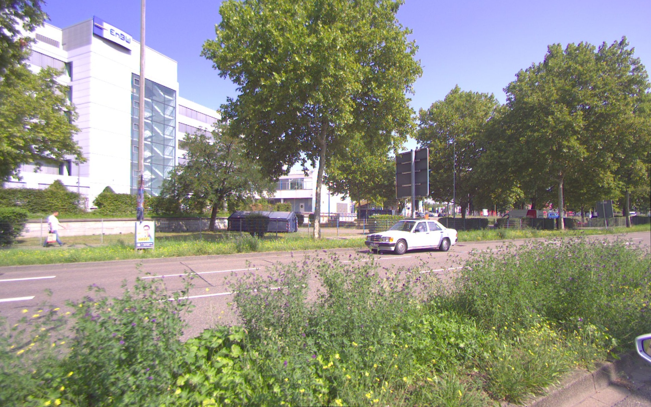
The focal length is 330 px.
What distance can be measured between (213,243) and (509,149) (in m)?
24.7

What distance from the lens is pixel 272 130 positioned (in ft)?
48.9

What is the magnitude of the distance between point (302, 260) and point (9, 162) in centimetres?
1068

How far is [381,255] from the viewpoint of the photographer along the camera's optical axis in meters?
11.9

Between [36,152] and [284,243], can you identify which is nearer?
[284,243]

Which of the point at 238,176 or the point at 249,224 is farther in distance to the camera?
the point at 238,176

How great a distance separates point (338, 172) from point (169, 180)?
19.9 metres

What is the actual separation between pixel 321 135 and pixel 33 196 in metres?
20.4

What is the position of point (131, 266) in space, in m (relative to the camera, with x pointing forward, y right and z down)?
(9.16, -5.40, 1.60)

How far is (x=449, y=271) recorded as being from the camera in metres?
8.27

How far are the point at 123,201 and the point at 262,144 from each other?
1869 centimetres

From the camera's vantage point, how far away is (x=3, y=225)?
662 inches

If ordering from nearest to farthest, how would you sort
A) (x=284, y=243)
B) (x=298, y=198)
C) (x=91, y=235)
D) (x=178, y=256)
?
(x=178, y=256) → (x=284, y=243) → (x=91, y=235) → (x=298, y=198)

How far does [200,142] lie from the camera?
27.1 m

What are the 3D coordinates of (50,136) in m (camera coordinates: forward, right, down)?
(26.93, -22.38, -5.36)

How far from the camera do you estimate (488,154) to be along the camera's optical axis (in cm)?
2919

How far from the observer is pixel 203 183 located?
85.3 feet

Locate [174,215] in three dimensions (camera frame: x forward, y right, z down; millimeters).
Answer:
(31557, -14546, 902)

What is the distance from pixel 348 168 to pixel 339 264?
3214cm

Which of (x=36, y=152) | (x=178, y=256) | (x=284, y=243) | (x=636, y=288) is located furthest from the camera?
(x=36, y=152)

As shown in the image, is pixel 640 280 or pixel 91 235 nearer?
pixel 640 280

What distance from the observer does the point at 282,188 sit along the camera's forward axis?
3127 inches

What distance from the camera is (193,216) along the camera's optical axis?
33.9m
